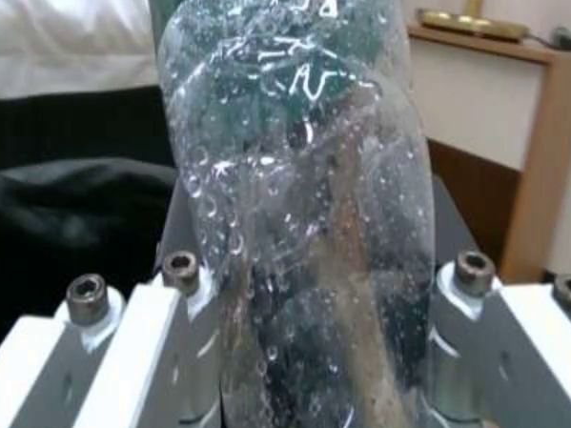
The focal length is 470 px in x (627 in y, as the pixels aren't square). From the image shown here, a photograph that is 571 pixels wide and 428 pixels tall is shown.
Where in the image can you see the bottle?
[294, 212]

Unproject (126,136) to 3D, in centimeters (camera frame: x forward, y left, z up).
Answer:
(75.3, 26.6, 9.7)

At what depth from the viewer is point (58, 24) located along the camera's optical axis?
1.912 ft

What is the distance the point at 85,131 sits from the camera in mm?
696

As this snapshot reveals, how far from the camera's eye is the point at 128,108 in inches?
28.73

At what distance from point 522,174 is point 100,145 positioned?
2.450 feet

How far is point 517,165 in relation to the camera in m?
0.870

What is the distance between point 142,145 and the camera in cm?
78.3

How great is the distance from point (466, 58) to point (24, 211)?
2.765 feet

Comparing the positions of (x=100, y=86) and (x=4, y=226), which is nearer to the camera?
(x=4, y=226)

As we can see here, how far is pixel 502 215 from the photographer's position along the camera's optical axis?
0.959m

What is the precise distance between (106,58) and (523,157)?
729 mm

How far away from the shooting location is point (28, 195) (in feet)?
0.822

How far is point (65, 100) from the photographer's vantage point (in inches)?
25.37

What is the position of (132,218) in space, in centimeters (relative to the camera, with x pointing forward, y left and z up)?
(27.1, 9.1, -0.2)

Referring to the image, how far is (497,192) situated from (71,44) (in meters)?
0.812
